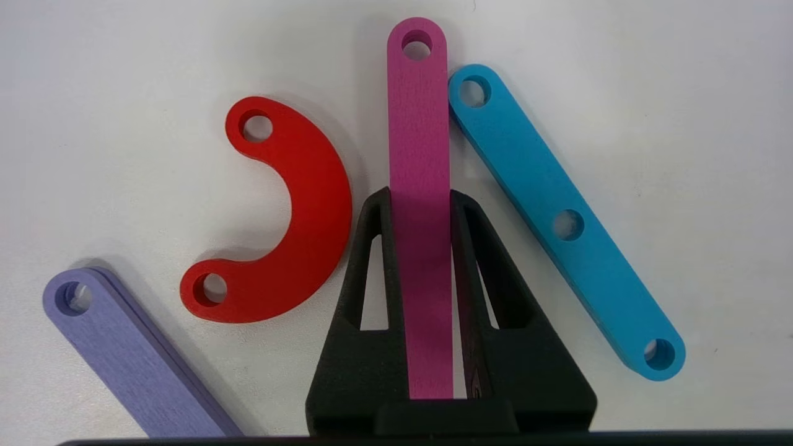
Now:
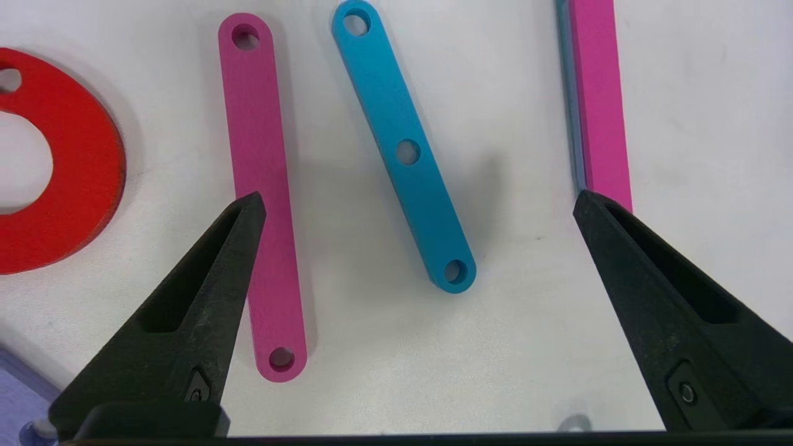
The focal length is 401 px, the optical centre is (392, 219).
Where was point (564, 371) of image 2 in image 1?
out of view
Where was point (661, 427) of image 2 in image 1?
out of view
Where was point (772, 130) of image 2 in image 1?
out of view
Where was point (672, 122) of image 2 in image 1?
out of view
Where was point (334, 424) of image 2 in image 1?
out of view
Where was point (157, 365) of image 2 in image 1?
on the gripper
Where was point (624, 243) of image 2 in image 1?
on the gripper
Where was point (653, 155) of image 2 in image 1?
out of view
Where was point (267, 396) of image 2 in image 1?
out of view
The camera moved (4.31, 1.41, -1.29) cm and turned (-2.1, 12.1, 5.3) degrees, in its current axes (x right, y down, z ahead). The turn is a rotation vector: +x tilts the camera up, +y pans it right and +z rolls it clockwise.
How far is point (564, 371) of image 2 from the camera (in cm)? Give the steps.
Match in image 1: out of view, so can't triangulate
Estimated depth: about 17.9 cm
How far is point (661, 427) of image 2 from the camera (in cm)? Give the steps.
Match in image 1: out of view, so can't triangulate
Estimated depth: about 19.3 cm
